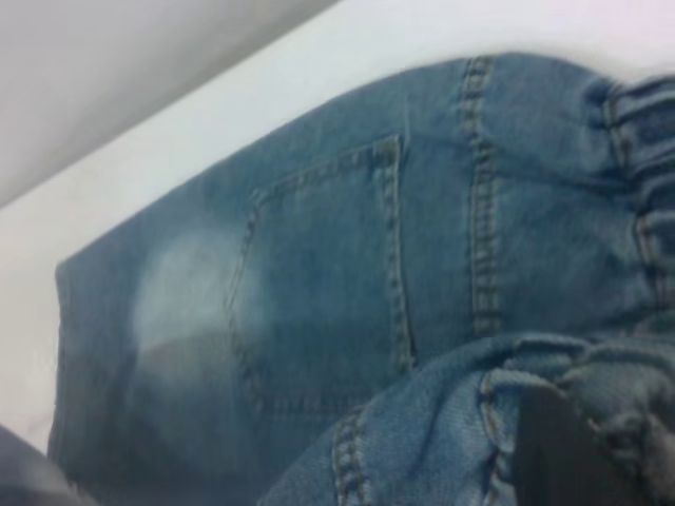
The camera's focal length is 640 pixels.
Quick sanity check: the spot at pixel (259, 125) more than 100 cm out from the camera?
no
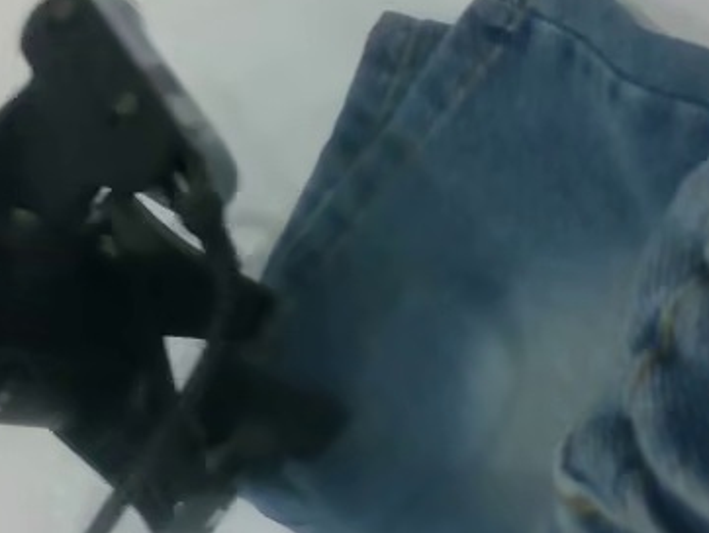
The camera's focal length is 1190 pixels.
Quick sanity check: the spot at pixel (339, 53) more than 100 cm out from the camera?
no
